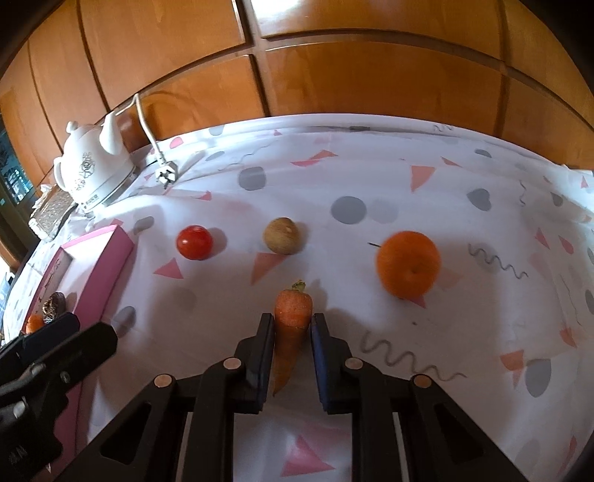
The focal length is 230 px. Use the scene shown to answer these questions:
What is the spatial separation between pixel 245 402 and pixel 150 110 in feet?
1.64

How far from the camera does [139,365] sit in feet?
0.39

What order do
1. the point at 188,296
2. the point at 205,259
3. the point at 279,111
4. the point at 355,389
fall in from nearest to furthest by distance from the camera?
1. the point at 355,389
2. the point at 188,296
3. the point at 205,259
4. the point at 279,111

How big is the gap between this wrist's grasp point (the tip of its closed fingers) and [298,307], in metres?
0.02

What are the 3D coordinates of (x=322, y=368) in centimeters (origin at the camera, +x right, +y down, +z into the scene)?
(1.2, 4.3, 8.0)

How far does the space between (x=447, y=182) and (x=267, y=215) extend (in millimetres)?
172

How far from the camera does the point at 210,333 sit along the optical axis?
0.13m

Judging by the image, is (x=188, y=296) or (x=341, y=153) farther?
(x=341, y=153)

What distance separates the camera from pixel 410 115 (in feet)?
0.84

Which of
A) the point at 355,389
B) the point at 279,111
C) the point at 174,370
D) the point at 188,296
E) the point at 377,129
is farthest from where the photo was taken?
the point at 279,111

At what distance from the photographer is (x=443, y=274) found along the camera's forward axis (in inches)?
5.34

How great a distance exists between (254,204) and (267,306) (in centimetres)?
10.4

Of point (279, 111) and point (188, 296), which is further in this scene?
point (279, 111)

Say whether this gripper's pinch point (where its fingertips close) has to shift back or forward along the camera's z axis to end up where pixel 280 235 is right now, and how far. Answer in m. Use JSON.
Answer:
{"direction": "forward", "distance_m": 0.028}

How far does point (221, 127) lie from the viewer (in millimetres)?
304

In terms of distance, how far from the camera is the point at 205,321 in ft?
0.46

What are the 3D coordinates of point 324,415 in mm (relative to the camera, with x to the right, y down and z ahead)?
(17, 80, 96)

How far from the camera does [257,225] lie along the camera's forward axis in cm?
19.0

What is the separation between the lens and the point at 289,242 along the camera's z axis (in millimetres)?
158

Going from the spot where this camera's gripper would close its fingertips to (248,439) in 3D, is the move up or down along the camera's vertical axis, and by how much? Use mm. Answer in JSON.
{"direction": "down", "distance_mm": 59}

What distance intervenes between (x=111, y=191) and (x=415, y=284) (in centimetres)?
46.9

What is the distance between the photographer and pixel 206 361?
122 millimetres

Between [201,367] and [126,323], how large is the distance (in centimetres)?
8.3

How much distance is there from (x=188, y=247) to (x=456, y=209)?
234 millimetres

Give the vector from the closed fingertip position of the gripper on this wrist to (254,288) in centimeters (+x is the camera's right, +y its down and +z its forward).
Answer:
(-2.6, -1.6, 2.4)

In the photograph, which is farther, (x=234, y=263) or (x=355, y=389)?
(x=234, y=263)

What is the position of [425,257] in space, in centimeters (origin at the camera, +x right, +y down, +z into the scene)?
(7.4, -0.1, 11.1)
